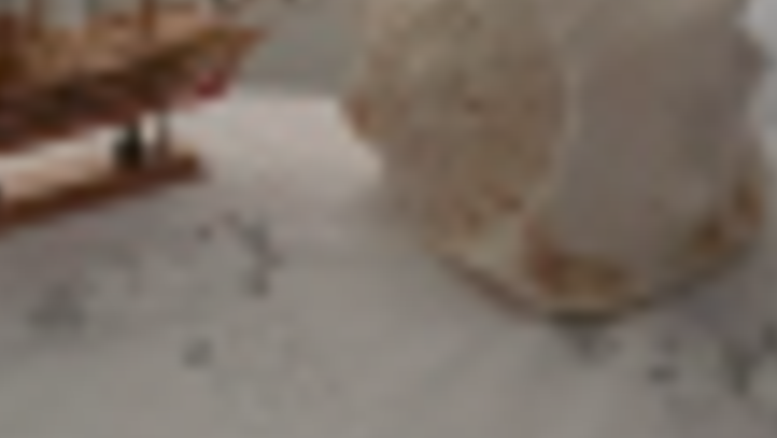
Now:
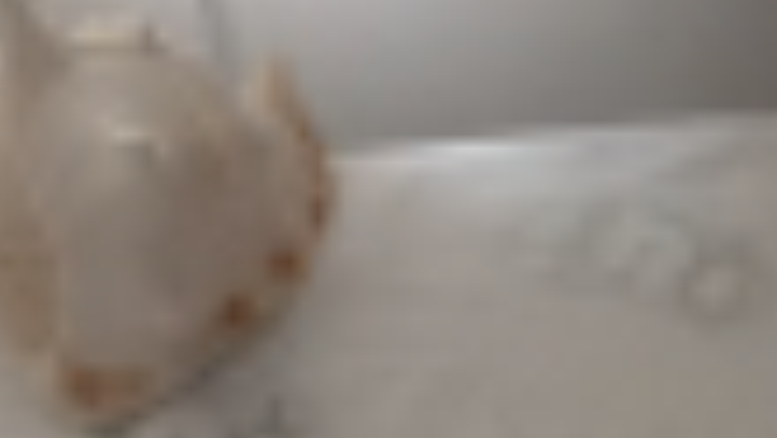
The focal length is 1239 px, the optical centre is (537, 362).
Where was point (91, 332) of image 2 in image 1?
[581, 202]
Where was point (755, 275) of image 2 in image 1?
out of view
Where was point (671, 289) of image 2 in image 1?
out of view
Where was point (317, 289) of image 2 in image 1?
out of view
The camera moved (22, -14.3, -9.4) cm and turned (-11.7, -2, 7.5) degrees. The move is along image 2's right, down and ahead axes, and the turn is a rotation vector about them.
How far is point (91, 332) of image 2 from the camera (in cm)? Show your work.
In image 1: (581, 202)
Lens distortion: too large to triangulate
Depth by eye ≈ 53.2 cm
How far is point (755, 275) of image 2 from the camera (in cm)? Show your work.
In image 1: out of view, so can't triangulate
Depth by eye ≈ 60.6 cm
